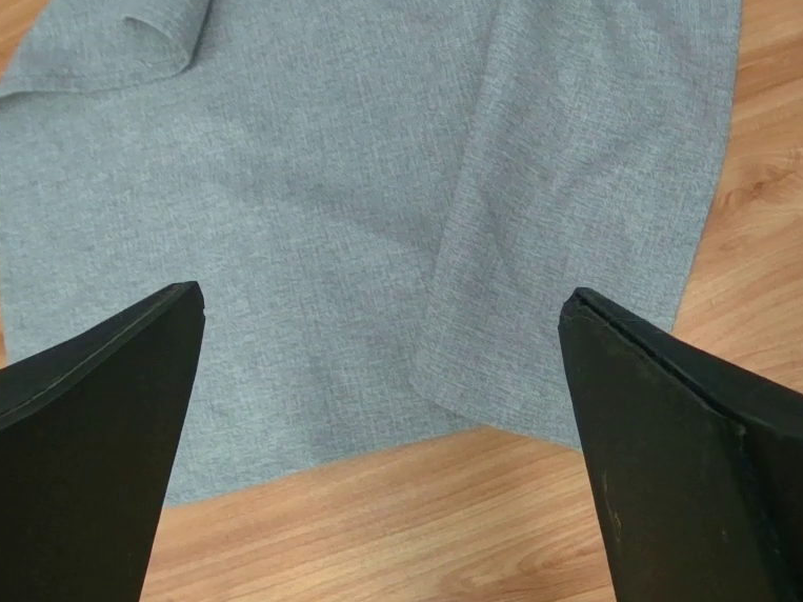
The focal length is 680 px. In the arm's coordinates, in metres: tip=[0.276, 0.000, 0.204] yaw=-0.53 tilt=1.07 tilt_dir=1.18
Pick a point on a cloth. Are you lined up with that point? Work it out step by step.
Cloth: at (358, 103)
Where the gripper would land if lowered vertically: (477, 319)
Error right in the picture ≈ -0.060 m
Error up in the picture ≈ 0.113 m
Picture right, in the arm's axes = (cos(yaw), sin(yaw)) = (cos(-0.53), sin(-0.53)) = (0.863, -0.506)
Picture up, in the arm's axes = (-sin(yaw), cos(yaw)) = (0.506, 0.863)
Move = error right × picture right + error up × picture up = -0.060 × (0.863, -0.506) + 0.113 × (0.506, 0.863) = (0.005, 0.128) m
Target = tip + move = (0.276, 0.000) + (0.005, 0.128) = (0.281, 0.128) m
Distance to move = √(0.005² + 0.128²) = 0.128 m
Lined up (within 0.02 m)? 0.128 ≥ 0.02, so no
